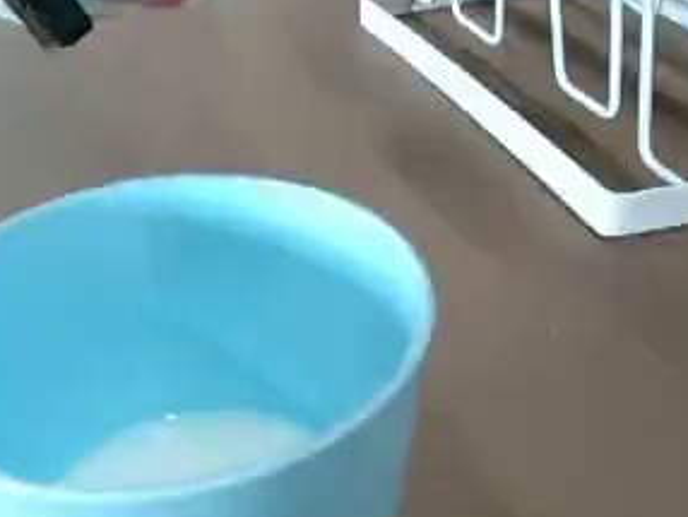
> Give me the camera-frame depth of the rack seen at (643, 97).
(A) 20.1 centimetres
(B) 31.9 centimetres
B
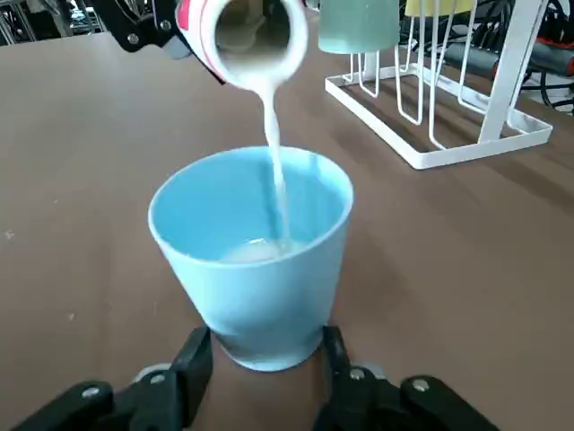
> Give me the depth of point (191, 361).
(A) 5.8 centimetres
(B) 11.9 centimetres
B
